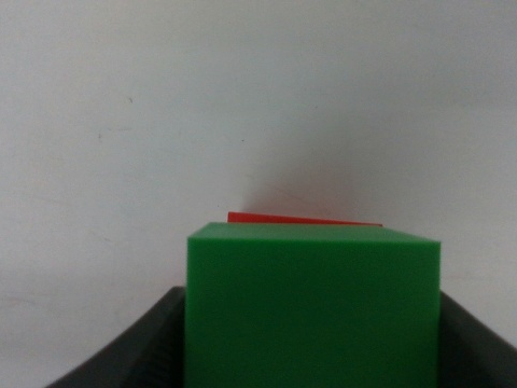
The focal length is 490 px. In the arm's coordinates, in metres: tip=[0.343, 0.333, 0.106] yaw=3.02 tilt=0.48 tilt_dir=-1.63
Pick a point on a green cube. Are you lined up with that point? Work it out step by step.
Green cube: at (312, 305)
Spot straight below the gripper: (301, 322)
Offset right in the image ≈ 0.002 m
Offset up in the image ≈ 0.006 m
Image right, in the arm's axes = (cos(yaw), sin(yaw)) = (cos(3.02), sin(3.02)) = (-0.993, 0.121)
Image up, in the arm's axes = (-sin(yaw), cos(yaw)) = (-0.121, -0.993)
Move = offset right · image right + offset up · image up = 0.002 · (-0.993, 0.121) + 0.006 · (-0.121, -0.993) = (-0.003, -0.006) m
Target = tip + move = (0.343, 0.333) + (-0.003, -0.006) = (0.340, 0.327) m
Distance to move = √((-0.003)² + (-0.006)²) = 0.007 m
Lined up (within 0.02 m)? 0.007 < 0.02, so yes
